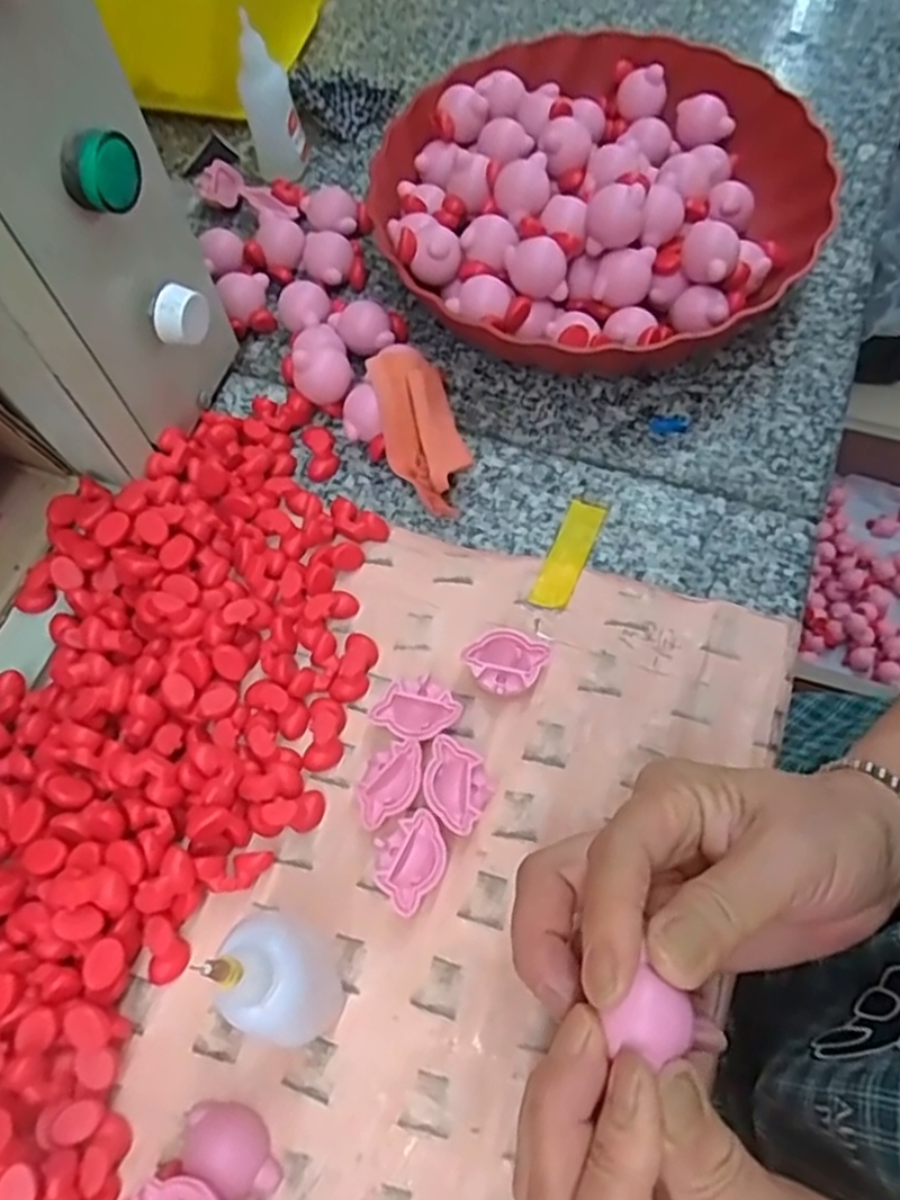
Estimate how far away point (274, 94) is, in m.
0.470
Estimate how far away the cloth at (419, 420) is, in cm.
40.0
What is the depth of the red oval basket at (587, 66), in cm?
44.8
